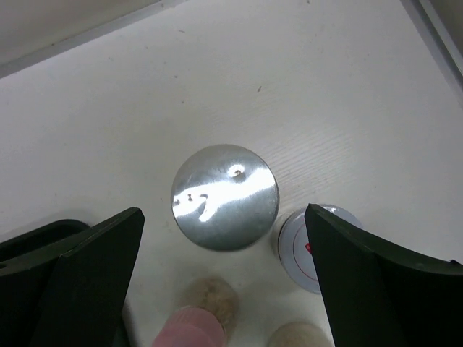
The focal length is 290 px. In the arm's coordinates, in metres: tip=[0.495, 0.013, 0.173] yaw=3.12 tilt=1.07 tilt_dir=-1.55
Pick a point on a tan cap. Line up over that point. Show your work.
Tan cap: at (295, 336)
Where the gripper would land: (223, 212)
Offset right in the image ≈ 0.048 m
Offset up in the image ≈ -0.109 m
Image right, in the arm's axes = (cos(yaw), sin(yaw)) = (cos(3.12), sin(3.12)) = (-1.000, 0.022)
Image up, in the arm's axes = (-sin(yaw), cos(yaw)) = (-0.022, -1.000)
Move = offset right · image right + offset up · image up = 0.048 · (-1.000, 0.022) + (-0.109) · (-0.022, -1.000) = (-0.046, 0.110) m
Goal = tip + move = (0.495, 0.013) + (-0.046, 0.110) = (0.449, 0.123) m
Length of the move = √((-0.046)² + 0.110²) = 0.119 m
Lined up before the move (within 0.02 m)? 0.119 ≥ 0.02, so no
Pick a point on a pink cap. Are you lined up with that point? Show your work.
Pink cap: at (189, 327)
Where the gripper would land: (223, 212)
Offset right in the image ≈ -0.029 m
Offset up in the image ≈ -0.070 m
Image right, in the arm's axes = (cos(yaw), sin(yaw)) = (cos(3.12), sin(3.12)) = (-1.000, 0.022)
Image up, in the arm's axes = (-sin(yaw), cos(yaw)) = (-0.022, -1.000)
Move = offset right · image right + offset up · image up = -0.029 · (-1.000, 0.022) + (-0.070) · (-0.022, -1.000) = (0.031, 0.069) m
Goal = tip + move = (0.495, 0.013) + (0.031, 0.069) = (0.526, 0.082) m
Length of the move = √(0.031² + 0.069²) = 0.076 m
Lined up (within 0.02 m)? 0.076 ≥ 0.02, so no
